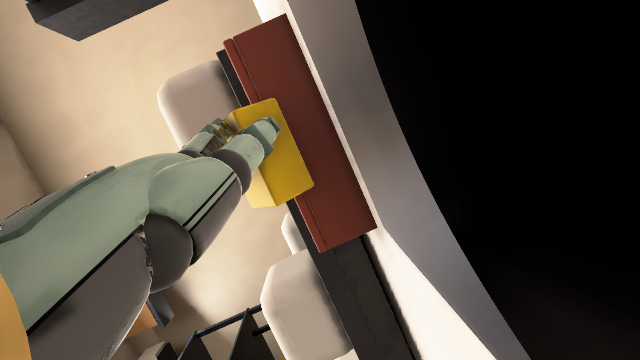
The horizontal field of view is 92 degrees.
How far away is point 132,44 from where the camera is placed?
254.9 centimetres

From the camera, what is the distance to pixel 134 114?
261.9 centimetres

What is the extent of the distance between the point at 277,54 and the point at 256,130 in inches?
4.96

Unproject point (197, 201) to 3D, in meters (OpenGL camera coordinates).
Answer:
(-0.032, -0.006, -0.081)

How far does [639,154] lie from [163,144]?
2.981 metres

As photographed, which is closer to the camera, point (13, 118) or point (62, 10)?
point (62, 10)

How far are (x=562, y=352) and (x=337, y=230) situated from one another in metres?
0.227

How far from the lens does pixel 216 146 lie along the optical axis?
13.9cm

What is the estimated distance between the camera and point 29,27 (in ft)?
8.206

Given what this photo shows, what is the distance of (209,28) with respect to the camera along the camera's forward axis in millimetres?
2557

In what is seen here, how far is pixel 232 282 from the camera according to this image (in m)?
2.840

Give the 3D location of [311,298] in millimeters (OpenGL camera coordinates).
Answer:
(-13, -179, -470)

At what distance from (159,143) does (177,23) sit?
994mm

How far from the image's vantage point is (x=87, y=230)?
0.190 ft

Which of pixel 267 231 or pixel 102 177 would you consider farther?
pixel 267 231

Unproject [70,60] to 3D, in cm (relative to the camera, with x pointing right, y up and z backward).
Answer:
(-203.8, 97.6, -254.5)

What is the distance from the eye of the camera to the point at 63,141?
2.624m

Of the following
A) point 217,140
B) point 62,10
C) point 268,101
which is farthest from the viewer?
point 62,10

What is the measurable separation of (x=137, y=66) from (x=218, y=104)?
2.675 metres

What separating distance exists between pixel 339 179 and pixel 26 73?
3442mm

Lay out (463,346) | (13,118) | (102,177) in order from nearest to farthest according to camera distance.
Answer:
(102,177) → (463,346) → (13,118)

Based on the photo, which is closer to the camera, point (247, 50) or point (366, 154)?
point (366, 154)

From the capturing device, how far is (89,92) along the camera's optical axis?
8.473 feet
